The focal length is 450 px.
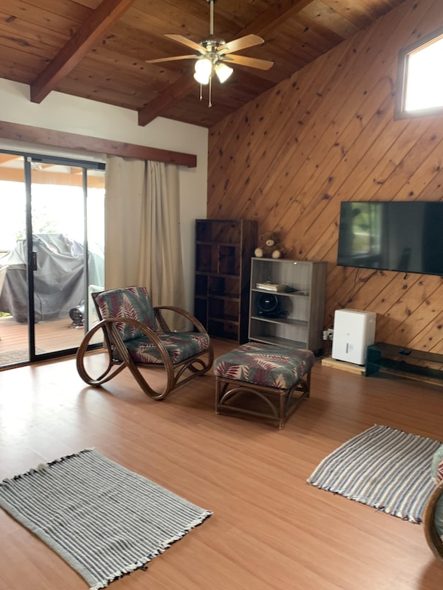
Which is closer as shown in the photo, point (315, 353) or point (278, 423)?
point (278, 423)

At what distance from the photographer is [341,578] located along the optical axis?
5.81ft

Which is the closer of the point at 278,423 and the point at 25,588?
the point at 25,588

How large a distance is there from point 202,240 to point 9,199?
229 centimetres

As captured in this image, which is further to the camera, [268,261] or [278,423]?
[268,261]

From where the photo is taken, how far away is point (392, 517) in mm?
2171

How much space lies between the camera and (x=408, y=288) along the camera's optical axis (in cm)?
426

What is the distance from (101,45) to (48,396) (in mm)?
2899

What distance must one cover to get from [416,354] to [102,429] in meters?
2.82

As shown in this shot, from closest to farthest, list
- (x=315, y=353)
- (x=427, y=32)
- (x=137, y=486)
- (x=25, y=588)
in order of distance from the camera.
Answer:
(x=25, y=588) → (x=137, y=486) → (x=427, y=32) → (x=315, y=353)

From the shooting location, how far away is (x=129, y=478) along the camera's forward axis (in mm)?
2414

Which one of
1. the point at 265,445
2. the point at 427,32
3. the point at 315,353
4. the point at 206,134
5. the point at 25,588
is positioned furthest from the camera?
the point at 206,134

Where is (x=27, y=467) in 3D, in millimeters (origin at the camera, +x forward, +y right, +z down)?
(2524, -1072, 953)

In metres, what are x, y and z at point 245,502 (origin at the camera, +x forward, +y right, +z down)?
(2.24, 0.12, 1.02)

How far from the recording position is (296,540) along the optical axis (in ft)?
6.49

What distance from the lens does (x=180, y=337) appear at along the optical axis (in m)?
3.87

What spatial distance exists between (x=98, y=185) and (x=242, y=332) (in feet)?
7.53

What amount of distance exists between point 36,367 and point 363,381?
9.96ft

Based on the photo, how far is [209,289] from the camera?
5.72 m

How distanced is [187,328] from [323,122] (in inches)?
113

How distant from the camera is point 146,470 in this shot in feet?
8.23

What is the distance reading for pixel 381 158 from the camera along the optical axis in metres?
4.31

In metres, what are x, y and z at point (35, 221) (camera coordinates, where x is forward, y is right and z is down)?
(4.33, -1.77, -0.70)
